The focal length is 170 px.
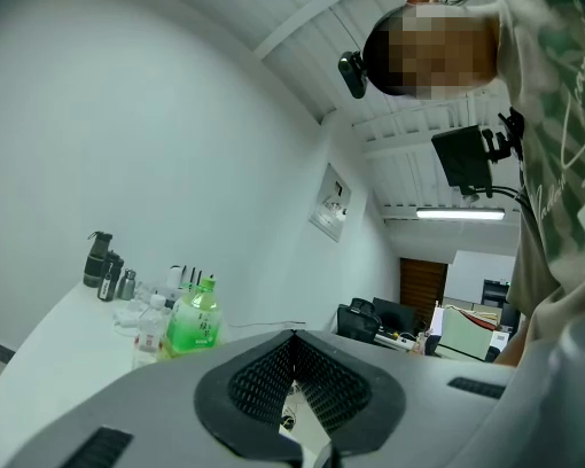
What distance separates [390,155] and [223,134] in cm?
206.7

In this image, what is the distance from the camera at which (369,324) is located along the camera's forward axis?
4.370 ft

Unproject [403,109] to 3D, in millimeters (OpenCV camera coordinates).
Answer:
(1155, -1335, 1454)

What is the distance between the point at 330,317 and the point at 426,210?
2023 millimetres

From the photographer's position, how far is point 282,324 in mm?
1155

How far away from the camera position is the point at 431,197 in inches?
95.59

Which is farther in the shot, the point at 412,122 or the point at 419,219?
the point at 419,219

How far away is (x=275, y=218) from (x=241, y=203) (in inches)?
12.26

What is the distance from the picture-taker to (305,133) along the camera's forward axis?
1.615 meters

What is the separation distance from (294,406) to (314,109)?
9.246ft

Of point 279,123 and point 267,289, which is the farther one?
point 279,123

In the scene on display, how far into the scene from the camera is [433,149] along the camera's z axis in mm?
1541

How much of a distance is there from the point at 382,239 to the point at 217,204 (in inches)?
123.64

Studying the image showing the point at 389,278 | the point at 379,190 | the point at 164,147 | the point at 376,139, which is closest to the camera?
the point at 164,147

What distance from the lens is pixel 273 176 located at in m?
1.354

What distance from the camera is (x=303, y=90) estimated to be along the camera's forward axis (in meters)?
1.612

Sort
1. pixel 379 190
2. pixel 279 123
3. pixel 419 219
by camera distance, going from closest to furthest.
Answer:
pixel 279 123
pixel 379 190
pixel 419 219

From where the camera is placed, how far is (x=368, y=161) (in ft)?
7.431

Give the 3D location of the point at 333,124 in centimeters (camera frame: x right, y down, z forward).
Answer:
(42.0, -114.8, 164.5)

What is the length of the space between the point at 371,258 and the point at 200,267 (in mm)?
2674

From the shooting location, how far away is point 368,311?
148.0 cm

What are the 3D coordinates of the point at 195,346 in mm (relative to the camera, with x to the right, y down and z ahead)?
(-211, 242, 302)

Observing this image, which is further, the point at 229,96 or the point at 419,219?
the point at 419,219
